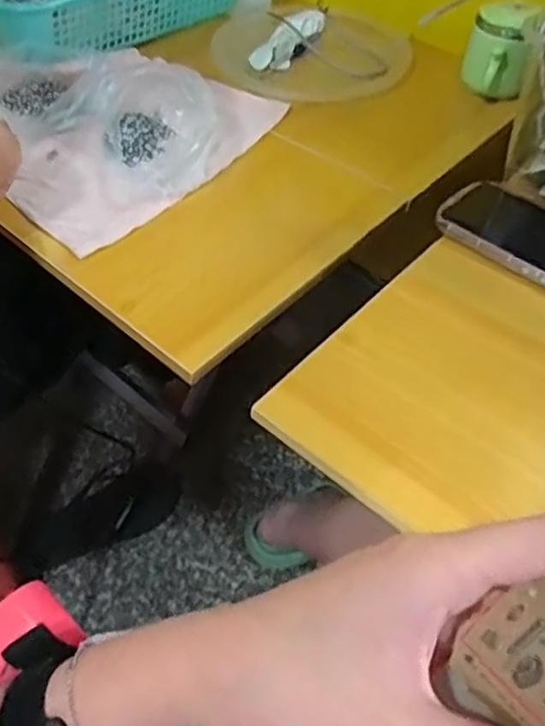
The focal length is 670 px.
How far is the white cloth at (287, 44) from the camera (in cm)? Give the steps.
Endpoints: (316, 9), (257, 72)
True size ≈ 10.9 cm
Apparent size = √((316 − 257)² + (72 − 9)²) = 86 px
Distance from the camera = focal length × true size / apparent size = 670 × 10.9 / 86 = 84.9 cm
